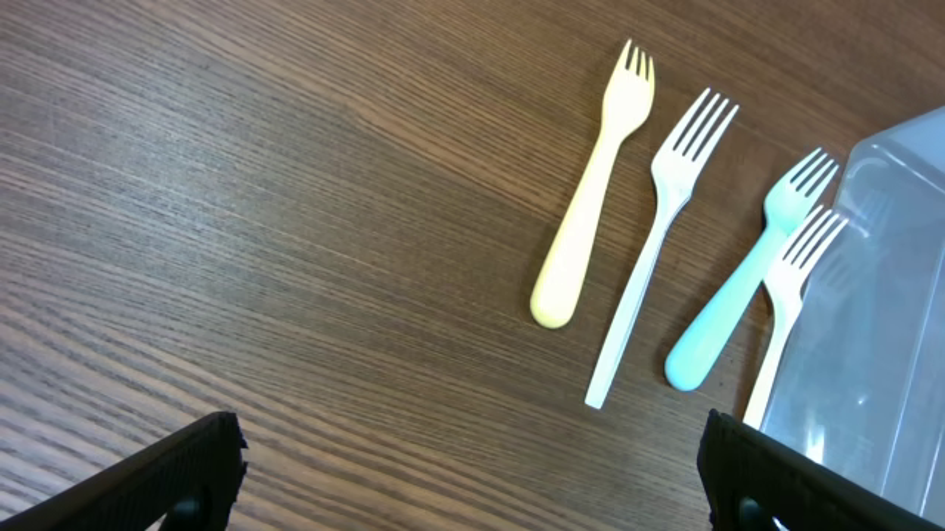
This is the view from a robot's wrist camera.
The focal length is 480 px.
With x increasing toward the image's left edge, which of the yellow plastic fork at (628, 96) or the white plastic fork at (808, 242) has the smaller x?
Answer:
The white plastic fork.
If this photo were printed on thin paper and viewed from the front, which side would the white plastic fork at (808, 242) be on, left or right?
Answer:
Right.
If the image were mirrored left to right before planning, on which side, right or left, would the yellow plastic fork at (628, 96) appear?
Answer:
Left.
